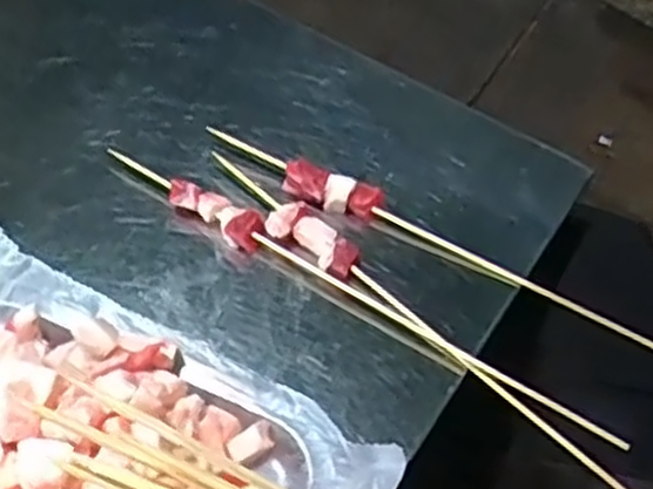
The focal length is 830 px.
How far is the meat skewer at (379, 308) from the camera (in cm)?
41.2
